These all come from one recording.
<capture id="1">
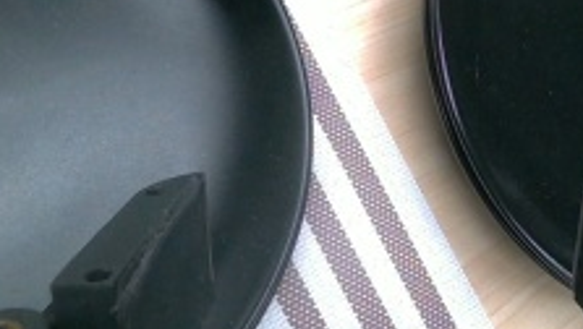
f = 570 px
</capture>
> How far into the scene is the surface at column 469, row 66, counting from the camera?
214 millimeters
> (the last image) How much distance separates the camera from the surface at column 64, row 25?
187 millimeters
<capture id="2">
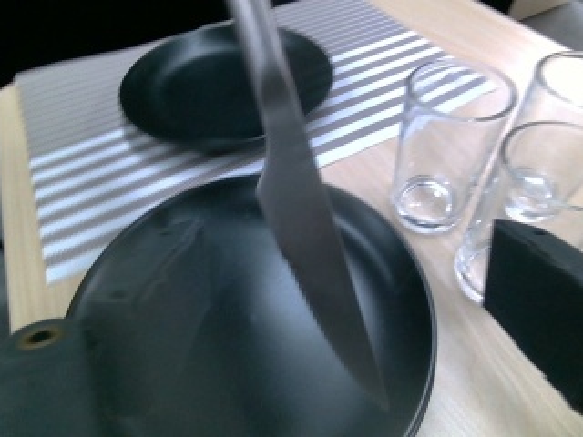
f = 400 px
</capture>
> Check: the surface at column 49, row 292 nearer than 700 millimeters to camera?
yep
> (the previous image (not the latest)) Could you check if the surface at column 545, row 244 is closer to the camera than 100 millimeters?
nope
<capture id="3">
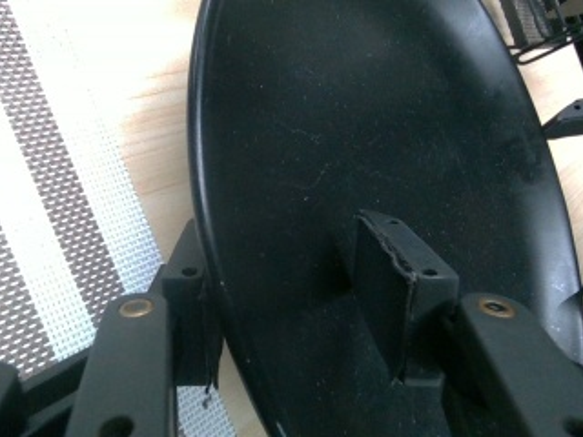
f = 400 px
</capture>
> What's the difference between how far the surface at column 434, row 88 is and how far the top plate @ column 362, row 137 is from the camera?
53 millimeters
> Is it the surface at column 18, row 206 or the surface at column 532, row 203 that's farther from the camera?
the surface at column 532, row 203
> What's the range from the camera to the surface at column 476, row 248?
178 millimeters
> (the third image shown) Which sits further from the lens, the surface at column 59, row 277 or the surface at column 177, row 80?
the surface at column 177, row 80
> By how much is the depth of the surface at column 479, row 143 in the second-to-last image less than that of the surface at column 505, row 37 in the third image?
105 millimeters
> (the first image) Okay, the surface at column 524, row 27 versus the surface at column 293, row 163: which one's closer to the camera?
the surface at column 293, row 163
